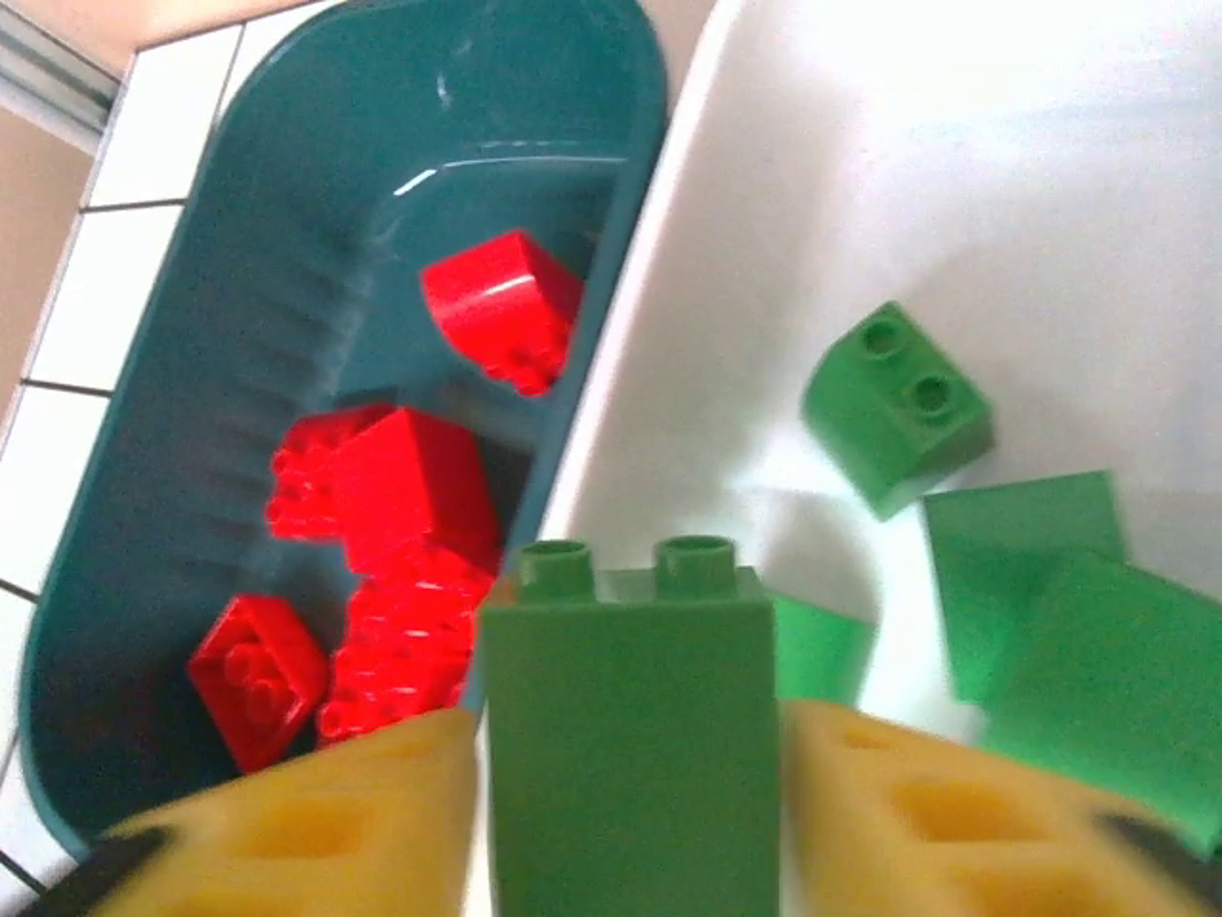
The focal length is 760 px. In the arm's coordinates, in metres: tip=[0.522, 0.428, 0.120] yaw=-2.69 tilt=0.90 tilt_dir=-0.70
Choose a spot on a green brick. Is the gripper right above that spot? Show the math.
Green brick: pixel (629, 736)
Where the gripper would land: (627, 745)
Error right in the image ≈ 0.008 m
Error up in the image ≈ 0.001 m
Image right, in the arm's axes = (cos(yaw), sin(yaw)) = (cos(-2.69), sin(-2.69)) = (-0.900, -0.436)
Image up, in the arm's axes = (-sin(yaw), cos(yaw)) = (0.436, -0.900)
Move = error right * image right + error up * image up = 0.008 * (-0.900, -0.436) + 0.001 * (0.436, -0.900) = (-0.007, -0.004) m
Goal = tip + move = (0.522, 0.428) + (-0.007, -0.004) = (0.515, 0.424) m
Length of the move = sqrt((-0.007)^2 + (-0.004)^2) = 0.008 m
Lined up (within 0.02 m)? 0.008 < 0.02, so yes
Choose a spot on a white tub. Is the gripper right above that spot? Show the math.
White tub: pixel (993, 191)
Where the gripper would land: (627, 745)
Error right in the image ≈ 0.057 m
Error up in the image ≈ 0.122 m
Image right, in the arm's axes = (cos(yaw), sin(yaw)) = (cos(-2.69), sin(-2.69)) = (-0.900, -0.436)
Image up, in the arm's axes = (-sin(yaw), cos(yaw)) = (0.436, -0.900)
Move = error right * image right + error up * image up = 0.057 * (-0.900, -0.436) + 0.122 * (0.436, -0.900) = (0.002, -0.135) m
Goal = tip + move = (0.522, 0.428) + (0.002, -0.135) = (0.524, 0.293) m
Length of the move = sqrt(0.002^2 + (-0.135)^2) = 0.135 m
Lined up (within 0.02 m)? 0.135 >= 0.02, so no
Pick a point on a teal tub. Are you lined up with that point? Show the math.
Teal tub: pixel (191, 384)
Where the gripper would land: (627, 745)
Error right in the image ≈ -0.174 m
Error up in the image ≈ 0.107 m
Image right, in the arm's axes = (cos(yaw), sin(yaw)) = (cos(-2.69), sin(-2.69)) = (-0.900, -0.436)
Image up, in the arm's axes = (-sin(yaw), cos(yaw)) = (0.436, -0.900)
Move = error right * image right + error up * image up = -0.174 * (-0.900, -0.436) + 0.107 * (0.436, -0.900) = (0.203, -0.020) m
Goal = tip + move = (0.522, 0.428) + (0.203, -0.020) = (0.725, 0.408) m
Length of the move = sqrt(0.203^2 + (-0.020)^2) = 0.204 m
Lined up (within 0.02 m)? 0.204 >= 0.02, so no
